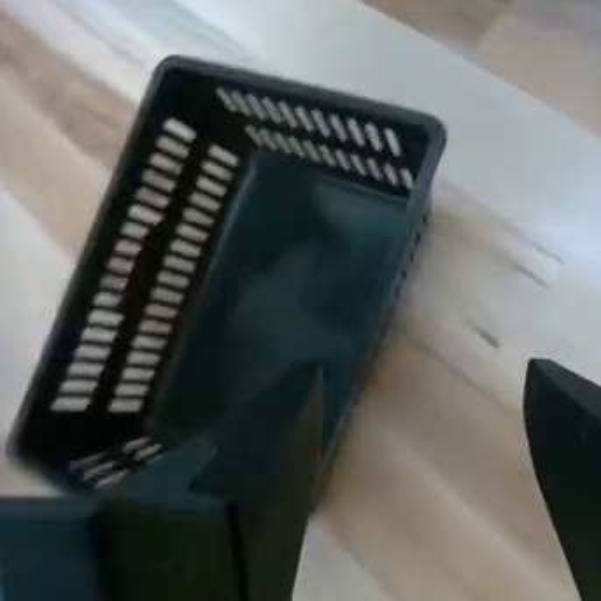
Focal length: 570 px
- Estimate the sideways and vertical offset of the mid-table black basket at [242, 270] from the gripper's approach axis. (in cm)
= 6.8 to the left and 2.8 down
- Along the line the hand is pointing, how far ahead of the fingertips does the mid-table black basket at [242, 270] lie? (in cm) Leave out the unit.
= 14.9
